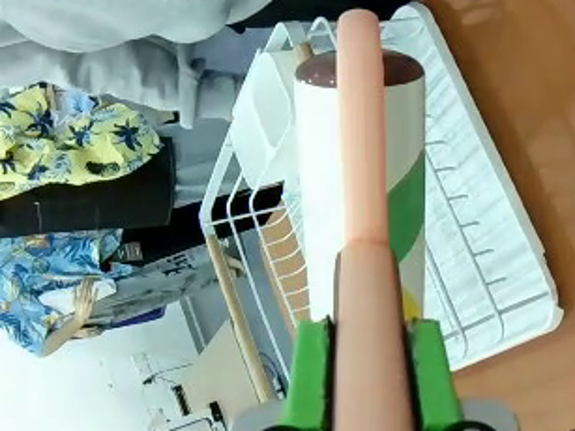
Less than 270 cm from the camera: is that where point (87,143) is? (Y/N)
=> Y
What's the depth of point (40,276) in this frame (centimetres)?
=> 246.2 cm
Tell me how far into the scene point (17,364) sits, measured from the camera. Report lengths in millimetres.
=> 5410 mm
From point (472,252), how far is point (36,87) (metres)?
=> 1.569 m
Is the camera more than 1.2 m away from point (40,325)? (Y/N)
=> Y
